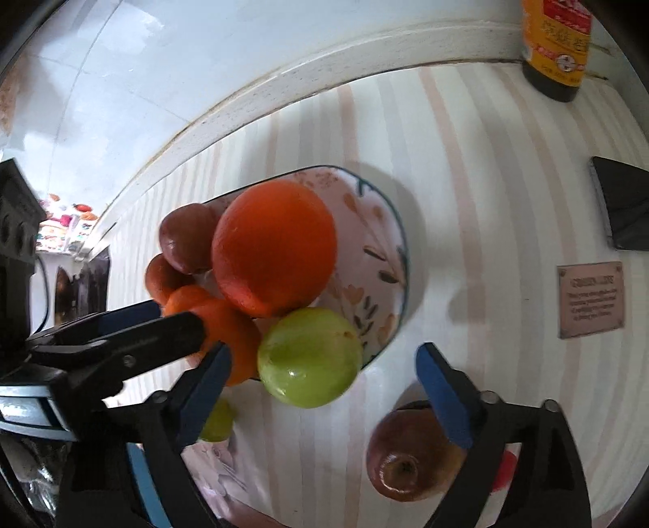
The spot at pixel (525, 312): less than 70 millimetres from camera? no
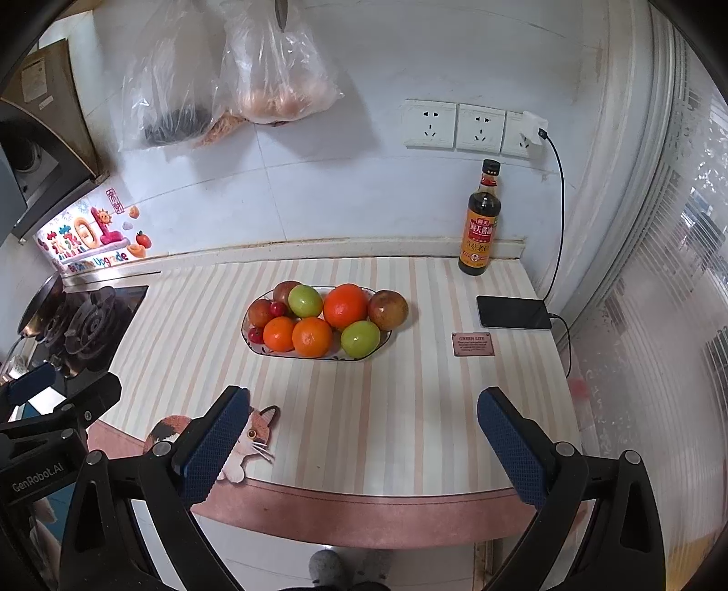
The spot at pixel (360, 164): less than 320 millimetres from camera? no
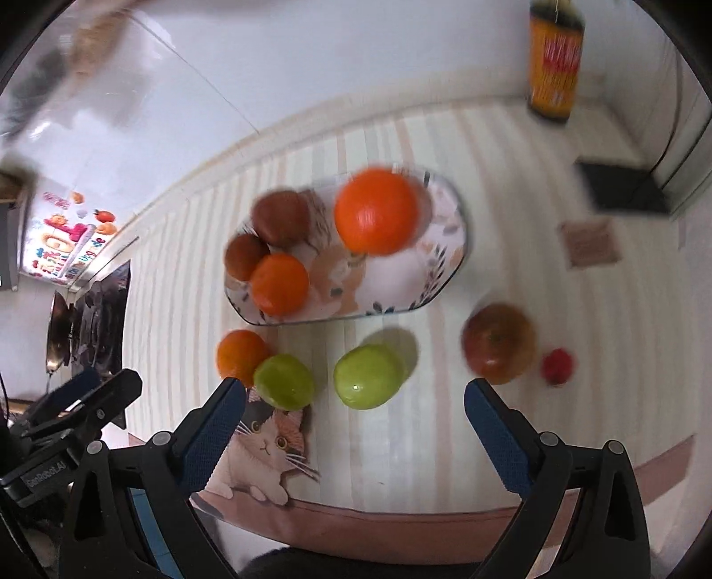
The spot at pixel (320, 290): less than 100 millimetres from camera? no
